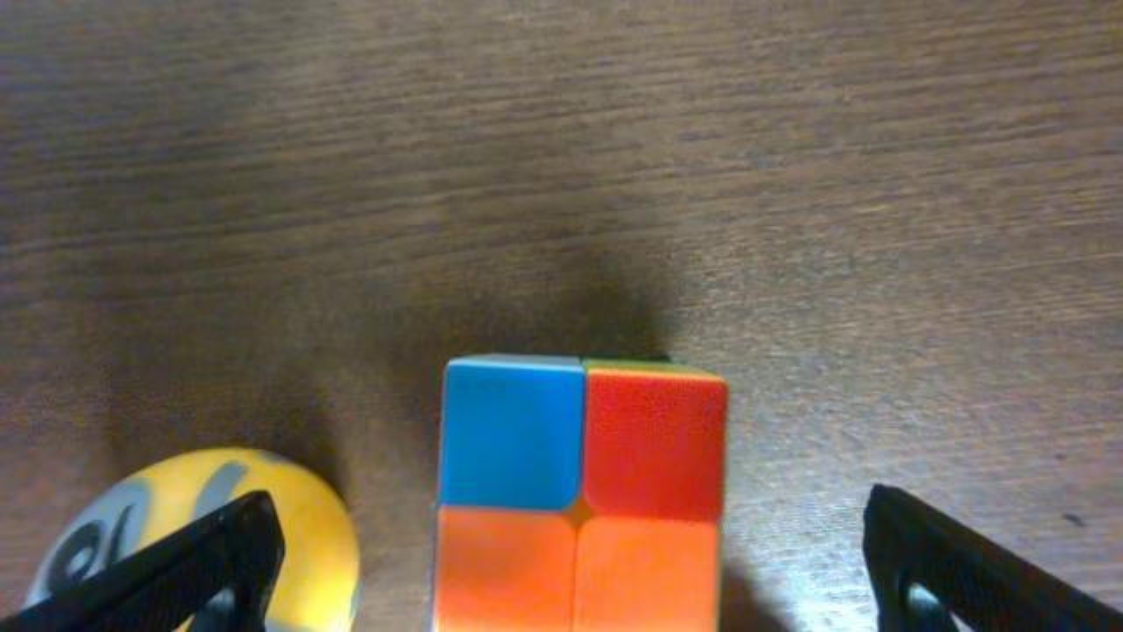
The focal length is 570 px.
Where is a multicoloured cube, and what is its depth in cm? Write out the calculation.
Position in the image: (583, 441)
Edge pixels: (441, 491), (722, 504)
Size in pixels = √((722 − 441)² + (504 − 491)²) = 281 px
Real size ≈ 4.8 cm
Distance = focal length × real size ÷ size in pixels = 570 × 4.8 ÷ 281 = 9.7 cm
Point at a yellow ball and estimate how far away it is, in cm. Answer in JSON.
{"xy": [178, 490], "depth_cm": 10.5}
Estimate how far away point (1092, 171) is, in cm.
14.7
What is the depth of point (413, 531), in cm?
14.8
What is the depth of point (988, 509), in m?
0.145
